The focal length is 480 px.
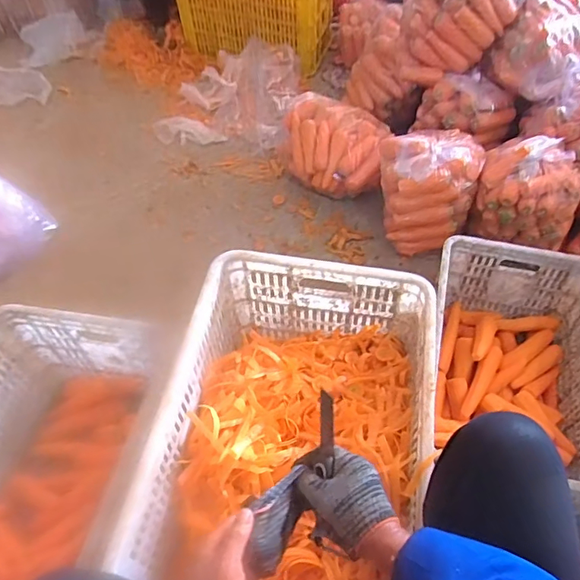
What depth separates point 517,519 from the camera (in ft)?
1.66

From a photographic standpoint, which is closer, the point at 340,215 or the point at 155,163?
the point at 340,215

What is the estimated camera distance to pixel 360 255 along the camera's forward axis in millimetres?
1407

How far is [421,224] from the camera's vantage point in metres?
1.30

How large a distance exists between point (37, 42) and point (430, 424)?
7.236 ft

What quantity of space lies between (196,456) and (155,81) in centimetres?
168.3

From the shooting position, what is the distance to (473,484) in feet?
1.78

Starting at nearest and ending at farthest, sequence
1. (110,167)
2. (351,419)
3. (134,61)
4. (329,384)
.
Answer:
1. (351,419)
2. (329,384)
3. (110,167)
4. (134,61)

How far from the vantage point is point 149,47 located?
2.15 metres

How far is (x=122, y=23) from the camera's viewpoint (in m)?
2.22

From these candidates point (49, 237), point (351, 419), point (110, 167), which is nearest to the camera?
point (351, 419)

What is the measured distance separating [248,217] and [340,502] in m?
1.14

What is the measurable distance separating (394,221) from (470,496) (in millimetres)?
905

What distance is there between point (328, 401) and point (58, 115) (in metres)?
1.75

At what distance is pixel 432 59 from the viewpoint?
1464 mm

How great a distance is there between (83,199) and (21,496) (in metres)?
0.95

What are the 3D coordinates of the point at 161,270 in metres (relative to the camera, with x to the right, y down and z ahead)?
(-0.350, -0.041, 1.402)

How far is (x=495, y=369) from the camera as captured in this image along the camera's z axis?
1.02 m

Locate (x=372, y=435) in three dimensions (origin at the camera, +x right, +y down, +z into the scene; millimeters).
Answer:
(147, 259, 812)

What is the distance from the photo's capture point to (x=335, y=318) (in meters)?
1.04

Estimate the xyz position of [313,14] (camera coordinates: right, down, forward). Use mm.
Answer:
(103, -1008, 1950)

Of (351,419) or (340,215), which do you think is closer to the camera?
(351,419)
